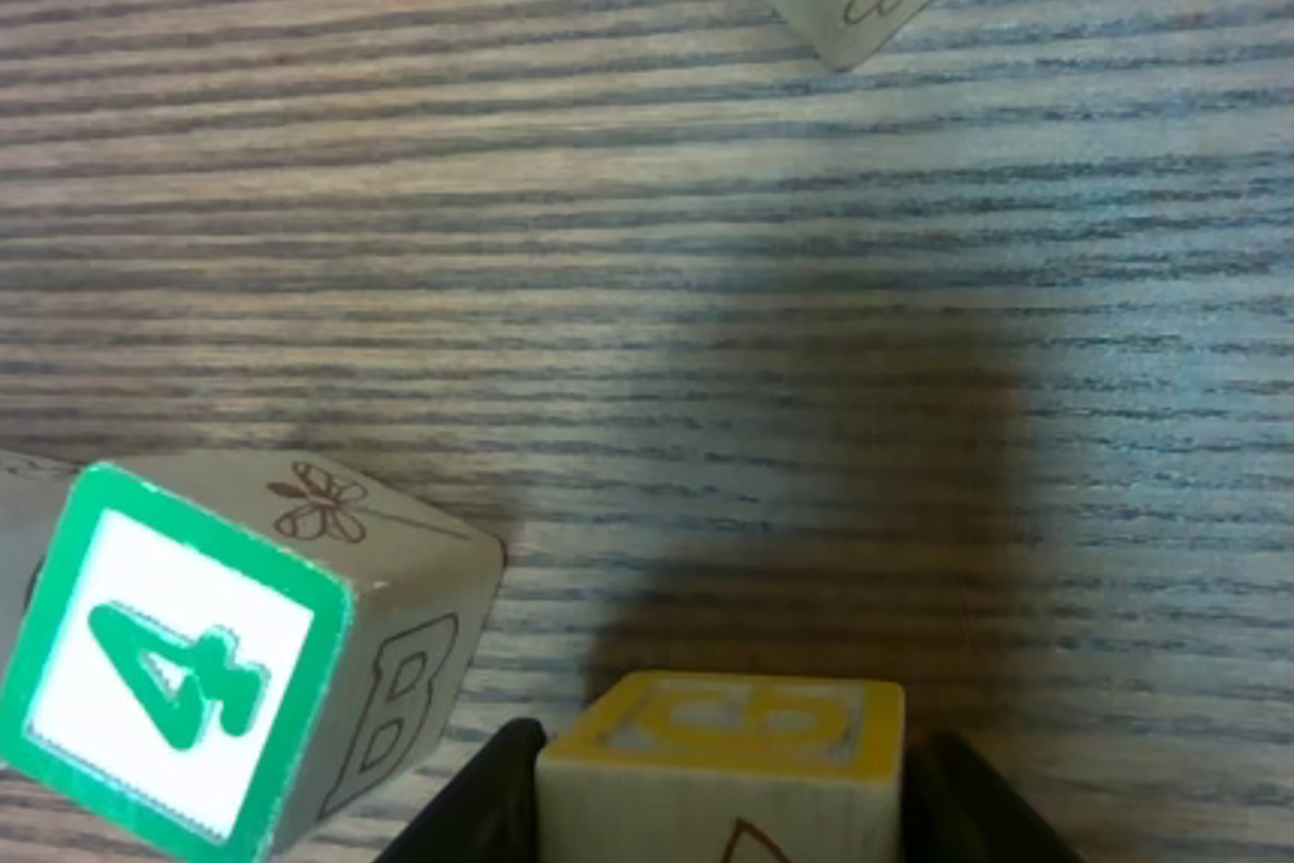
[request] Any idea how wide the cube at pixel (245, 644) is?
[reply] I'd estimate 4.1 cm.
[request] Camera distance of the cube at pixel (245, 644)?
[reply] Roughly 8.4 cm from the viewpoint.
